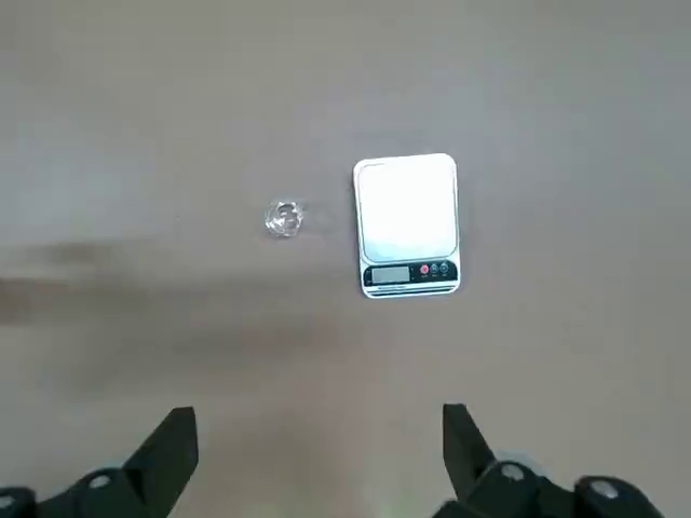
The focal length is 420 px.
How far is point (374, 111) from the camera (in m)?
0.61
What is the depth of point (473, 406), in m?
0.66
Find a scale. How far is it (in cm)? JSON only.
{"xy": [406, 194], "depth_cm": 59.2}
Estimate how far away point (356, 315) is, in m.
0.65
